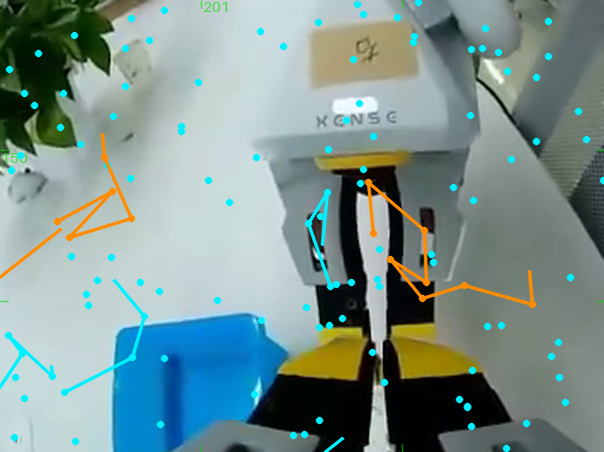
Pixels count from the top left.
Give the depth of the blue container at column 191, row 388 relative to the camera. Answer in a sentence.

The blue container at column 191, row 388 has a depth from the camera of 24.8 centimetres.

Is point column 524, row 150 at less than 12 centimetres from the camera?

no

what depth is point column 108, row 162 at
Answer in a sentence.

The depth of point column 108, row 162 is 48.6 centimetres.

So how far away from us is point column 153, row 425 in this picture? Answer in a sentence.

Point column 153, row 425 is at a depth of 22.2 centimetres.

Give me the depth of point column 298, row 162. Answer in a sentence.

Point column 298, row 162 appears at a camera distance of 15.0 centimetres.

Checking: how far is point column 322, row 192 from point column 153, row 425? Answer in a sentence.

Between point column 322, row 192 and point column 153, row 425, the distance is 21.7 centimetres.

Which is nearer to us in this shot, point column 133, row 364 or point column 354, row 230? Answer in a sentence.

In the comparison between point column 133, row 364 and point column 354, row 230, the closer to the camera is point column 354, row 230.

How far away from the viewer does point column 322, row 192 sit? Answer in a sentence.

The camera sees point column 322, row 192 at a depth of 15.3 centimetres.

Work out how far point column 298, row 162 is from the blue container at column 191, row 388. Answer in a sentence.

The distance separating point column 298, row 162 and the blue container at column 191, row 388 is roughly 20.0 centimetres.

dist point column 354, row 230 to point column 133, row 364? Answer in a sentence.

A straight line from point column 354, row 230 to point column 133, row 364 would be 19.3 centimetres long.

